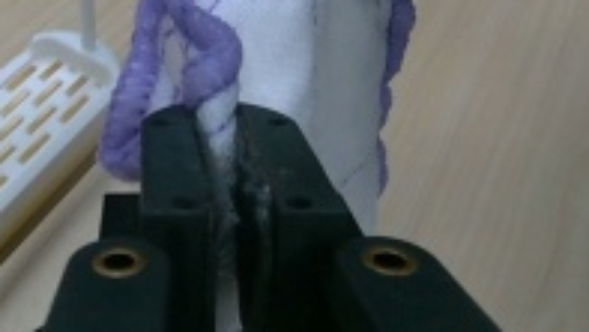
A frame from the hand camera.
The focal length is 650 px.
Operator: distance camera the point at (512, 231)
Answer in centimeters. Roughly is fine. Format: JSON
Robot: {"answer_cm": 35}
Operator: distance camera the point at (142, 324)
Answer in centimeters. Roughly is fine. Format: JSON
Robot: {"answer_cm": 5}
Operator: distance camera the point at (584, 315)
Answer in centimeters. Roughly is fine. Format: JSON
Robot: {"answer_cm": 33}
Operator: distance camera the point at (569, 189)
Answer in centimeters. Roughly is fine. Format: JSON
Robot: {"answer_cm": 38}
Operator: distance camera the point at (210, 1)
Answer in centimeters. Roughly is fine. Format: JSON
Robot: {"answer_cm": 13}
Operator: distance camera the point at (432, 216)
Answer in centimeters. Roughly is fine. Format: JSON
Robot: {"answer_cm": 35}
